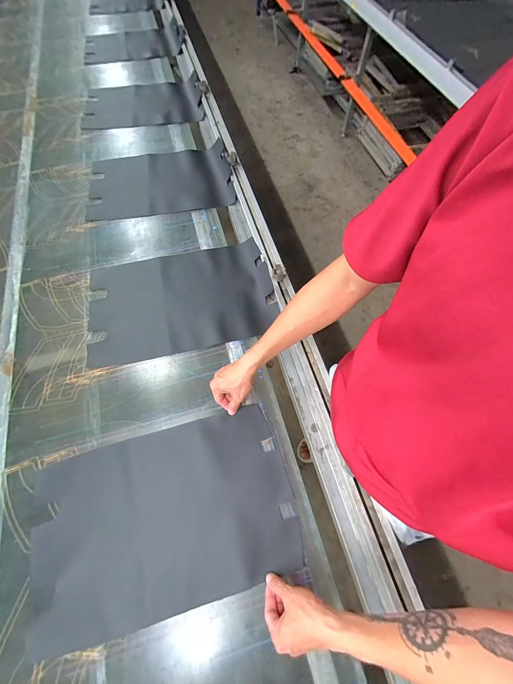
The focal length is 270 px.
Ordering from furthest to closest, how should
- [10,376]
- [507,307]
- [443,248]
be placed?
[10,376], [443,248], [507,307]

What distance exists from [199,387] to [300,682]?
524 millimetres

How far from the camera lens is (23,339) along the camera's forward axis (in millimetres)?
698

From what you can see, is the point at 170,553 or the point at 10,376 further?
the point at 10,376

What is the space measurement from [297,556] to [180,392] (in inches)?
15.55

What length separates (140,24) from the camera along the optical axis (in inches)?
58.77

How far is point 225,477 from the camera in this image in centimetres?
55.7

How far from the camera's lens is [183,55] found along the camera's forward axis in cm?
128.0

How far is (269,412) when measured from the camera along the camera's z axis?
0.607 m

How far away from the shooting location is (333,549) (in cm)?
112.5

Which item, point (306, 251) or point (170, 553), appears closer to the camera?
point (170, 553)

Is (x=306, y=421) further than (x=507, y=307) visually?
Yes

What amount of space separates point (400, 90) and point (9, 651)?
118.91 inches

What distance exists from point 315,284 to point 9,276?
2.831ft

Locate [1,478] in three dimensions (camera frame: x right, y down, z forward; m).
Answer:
(-0.521, 0.279, 0.554)

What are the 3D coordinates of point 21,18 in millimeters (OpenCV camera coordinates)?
(-1275, -1750, 1470)

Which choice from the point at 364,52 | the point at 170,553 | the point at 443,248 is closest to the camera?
the point at 443,248

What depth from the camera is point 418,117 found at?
1.953 meters

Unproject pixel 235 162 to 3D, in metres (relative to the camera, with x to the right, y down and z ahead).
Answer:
(-0.070, -0.603, 0.910)

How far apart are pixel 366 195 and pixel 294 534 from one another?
2.156 metres

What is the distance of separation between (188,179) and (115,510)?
1002mm

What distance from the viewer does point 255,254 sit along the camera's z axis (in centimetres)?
77.6

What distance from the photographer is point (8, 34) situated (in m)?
1.398
